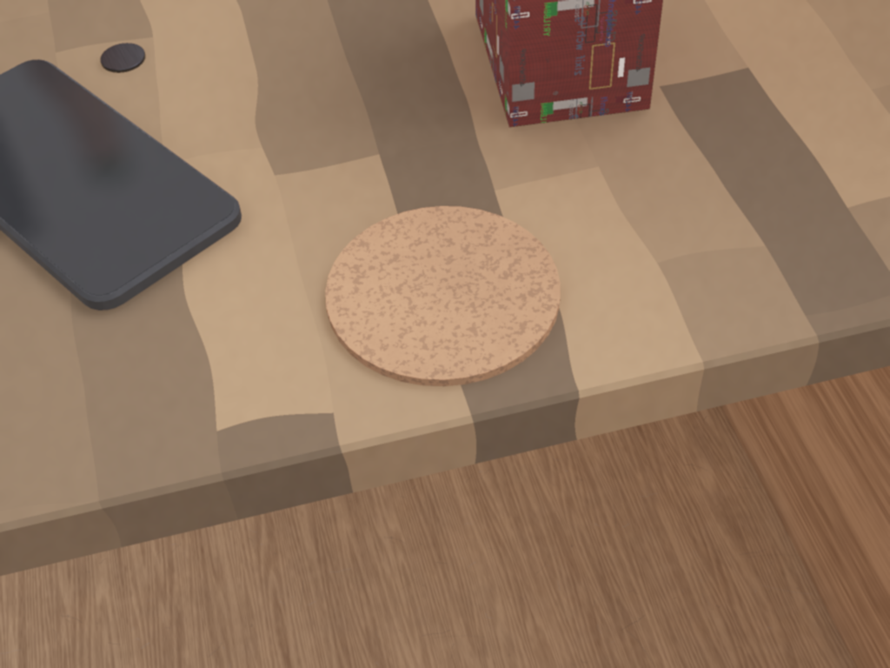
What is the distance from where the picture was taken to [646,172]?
0.505 meters

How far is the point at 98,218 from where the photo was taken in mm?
487

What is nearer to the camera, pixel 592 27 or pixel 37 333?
pixel 37 333

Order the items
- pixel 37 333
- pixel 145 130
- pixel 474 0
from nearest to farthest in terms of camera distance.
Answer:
pixel 37 333 < pixel 145 130 < pixel 474 0

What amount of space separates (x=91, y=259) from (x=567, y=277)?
18.8 cm

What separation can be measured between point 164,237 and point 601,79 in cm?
19.7

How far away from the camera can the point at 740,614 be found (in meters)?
1.208

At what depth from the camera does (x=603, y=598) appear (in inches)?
48.23

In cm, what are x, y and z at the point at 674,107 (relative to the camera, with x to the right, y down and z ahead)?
(10.3, -10.1, 53.3)

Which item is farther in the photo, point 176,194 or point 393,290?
point 176,194

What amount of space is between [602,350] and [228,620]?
878 mm

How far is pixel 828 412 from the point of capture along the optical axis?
1108 mm

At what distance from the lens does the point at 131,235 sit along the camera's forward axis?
48.0cm

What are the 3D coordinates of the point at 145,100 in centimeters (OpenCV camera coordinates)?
(-13.8, -10.7, 54.9)

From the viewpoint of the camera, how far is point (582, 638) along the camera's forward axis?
1197 millimetres

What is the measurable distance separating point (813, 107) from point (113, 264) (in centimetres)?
30.8

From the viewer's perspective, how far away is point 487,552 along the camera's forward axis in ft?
4.149
